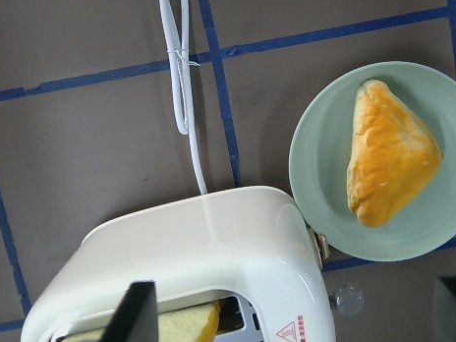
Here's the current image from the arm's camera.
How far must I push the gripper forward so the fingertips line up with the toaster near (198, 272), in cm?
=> Roughly 15.0 centimeters ahead of the tips.
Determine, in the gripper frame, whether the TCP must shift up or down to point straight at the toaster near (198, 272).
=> It's down.
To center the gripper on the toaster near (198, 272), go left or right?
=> Left, I think.
